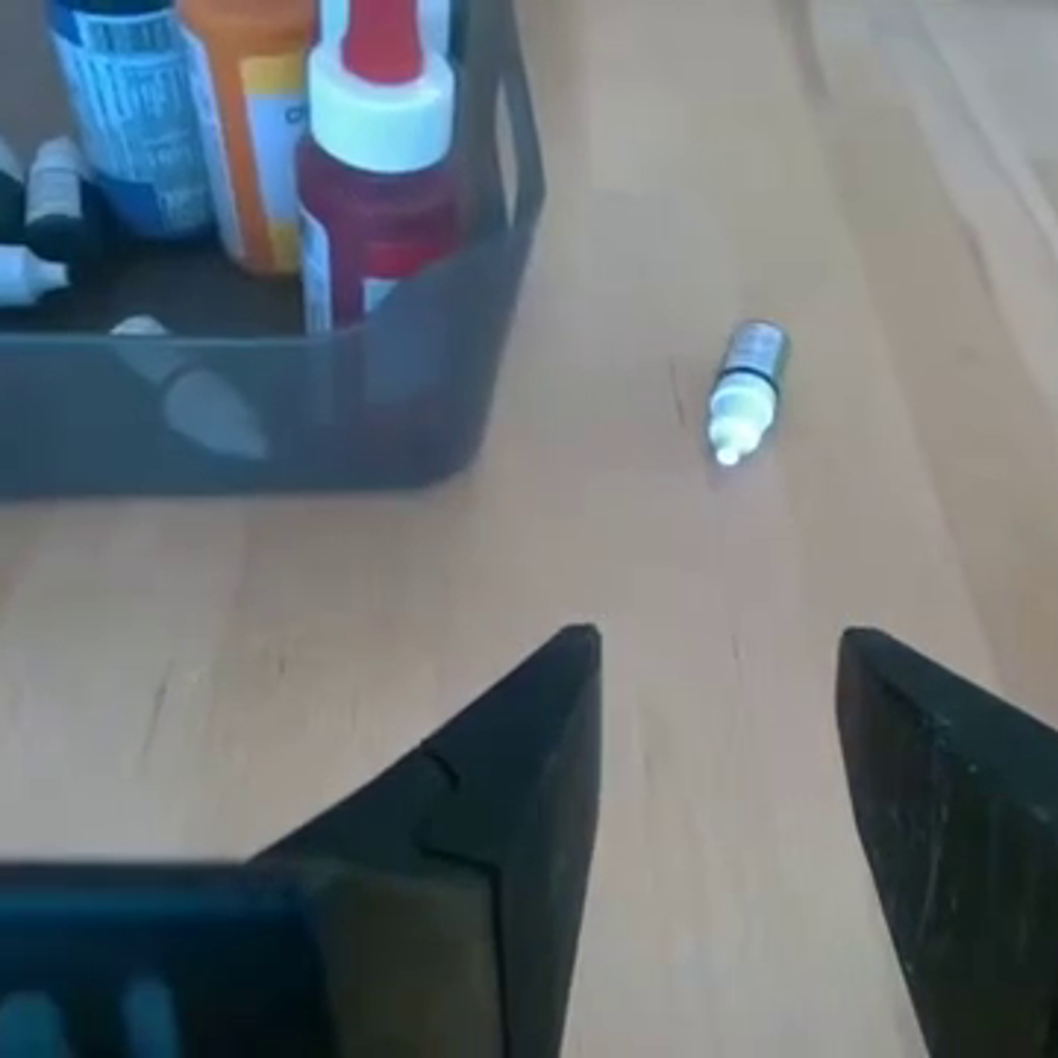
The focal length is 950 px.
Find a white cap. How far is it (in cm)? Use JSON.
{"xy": [1, 277], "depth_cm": 23.6}
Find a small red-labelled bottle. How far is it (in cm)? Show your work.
Position in the image: (380, 218)
Endpoints: (298, 167), (448, 161)
Size in the image = √((448 − 298)² + (167 − 161)²) = 150 px
Physical size ≈ 2.9 cm
Distance from the camera = focal length × physical size / size in the image = 950 × 2.9 / 150 = 18.4 cm
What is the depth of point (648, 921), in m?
0.188
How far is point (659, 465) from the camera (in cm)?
26.0
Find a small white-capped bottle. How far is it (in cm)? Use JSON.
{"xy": [745, 392], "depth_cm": 26.2}
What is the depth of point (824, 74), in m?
0.409
